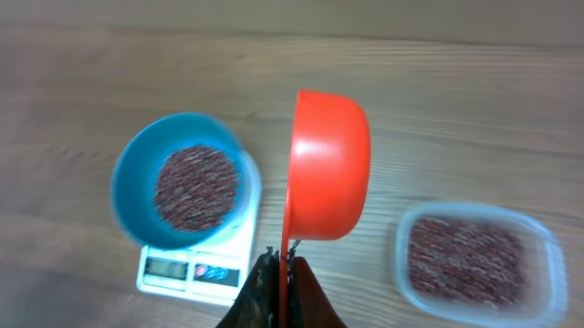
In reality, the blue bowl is 6 inches wide.
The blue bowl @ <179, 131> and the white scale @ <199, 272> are 8 inches apart.
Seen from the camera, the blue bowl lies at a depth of 16 inches.
